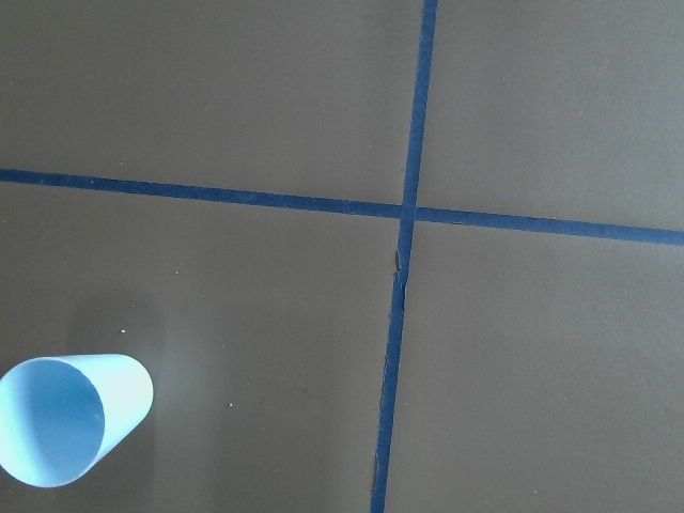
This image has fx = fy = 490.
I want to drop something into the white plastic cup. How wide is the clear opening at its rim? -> 7 centimetres
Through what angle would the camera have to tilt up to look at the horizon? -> 85 degrees
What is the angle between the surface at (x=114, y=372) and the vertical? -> 7 degrees
